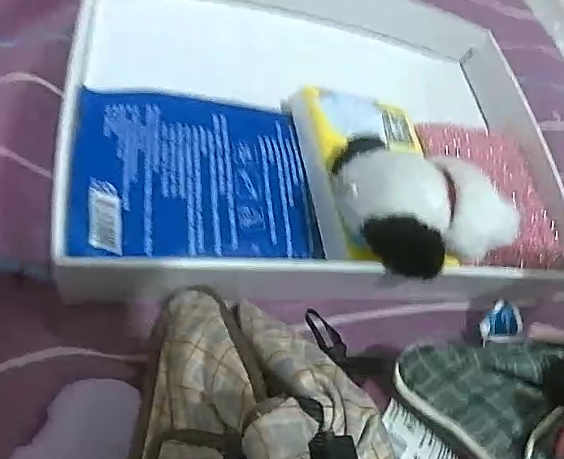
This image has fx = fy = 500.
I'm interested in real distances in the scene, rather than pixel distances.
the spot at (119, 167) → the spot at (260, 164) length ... 6 cm
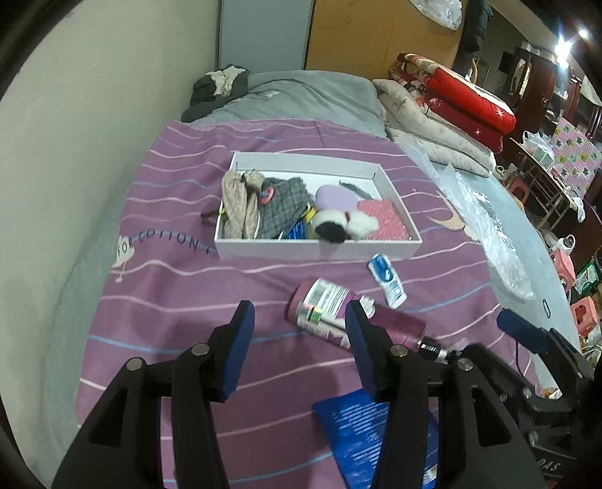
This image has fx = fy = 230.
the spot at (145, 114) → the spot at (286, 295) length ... 59 cm
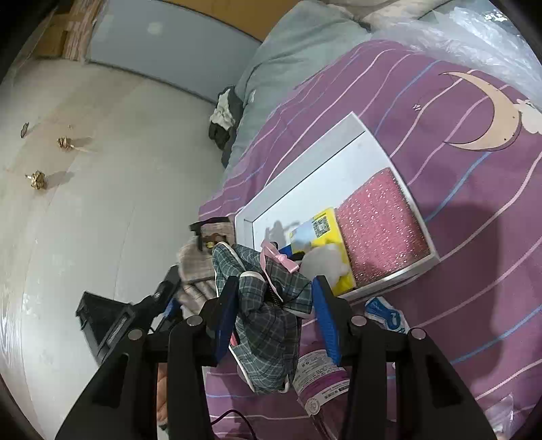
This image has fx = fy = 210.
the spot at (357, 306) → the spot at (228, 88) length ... 106 cm
